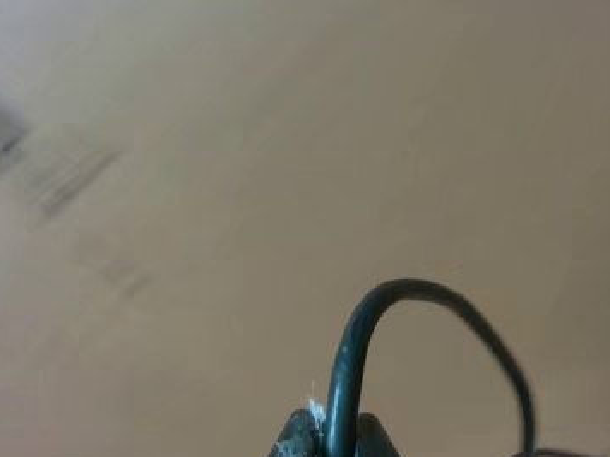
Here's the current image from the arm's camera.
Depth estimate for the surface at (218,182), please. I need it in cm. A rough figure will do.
about 48 centimetres
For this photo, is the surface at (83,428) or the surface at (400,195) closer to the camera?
the surface at (400,195)
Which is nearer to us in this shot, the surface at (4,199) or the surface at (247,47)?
the surface at (247,47)
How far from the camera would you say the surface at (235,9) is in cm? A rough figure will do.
about 41 centimetres
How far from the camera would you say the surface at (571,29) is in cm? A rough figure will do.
about 40 centimetres
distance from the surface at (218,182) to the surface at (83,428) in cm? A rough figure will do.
about 35 centimetres
